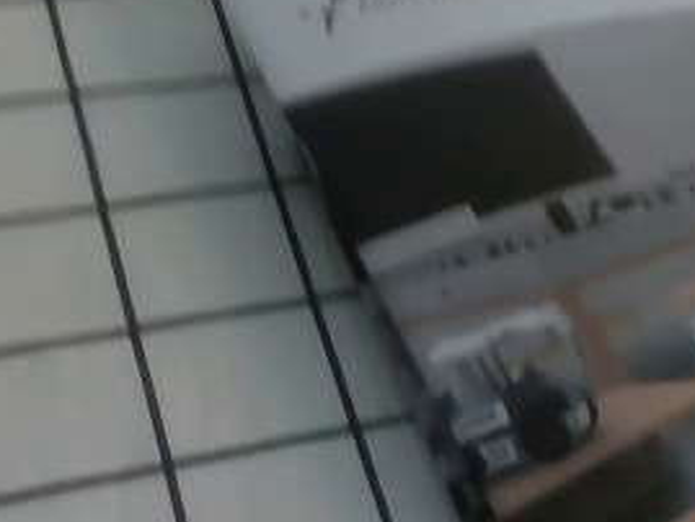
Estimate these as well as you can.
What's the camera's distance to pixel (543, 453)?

15.3in

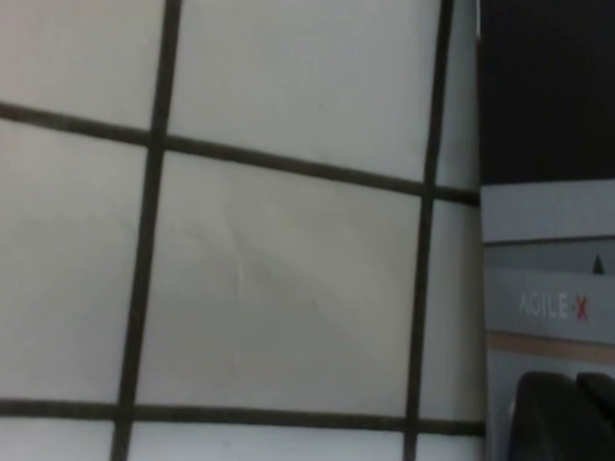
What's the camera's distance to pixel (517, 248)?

5.5in

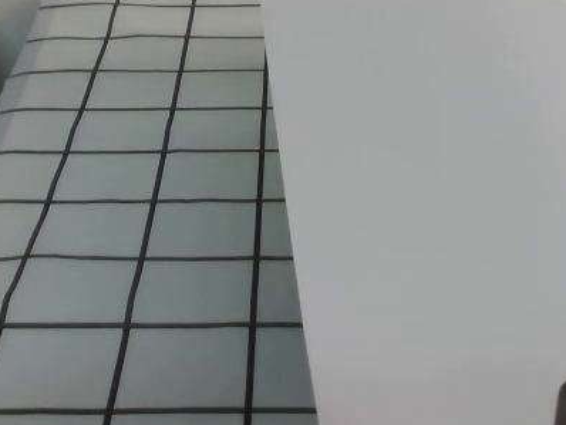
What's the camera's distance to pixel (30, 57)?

19.8in

